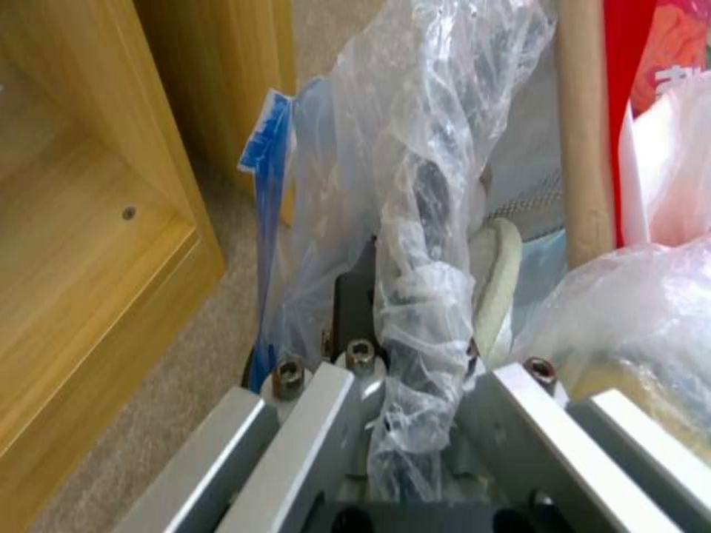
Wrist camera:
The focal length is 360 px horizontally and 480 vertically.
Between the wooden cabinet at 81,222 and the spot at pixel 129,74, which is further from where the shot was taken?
wooden cabinet at 81,222
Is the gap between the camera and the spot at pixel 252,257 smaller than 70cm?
yes
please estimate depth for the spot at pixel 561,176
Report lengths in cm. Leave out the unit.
13.4
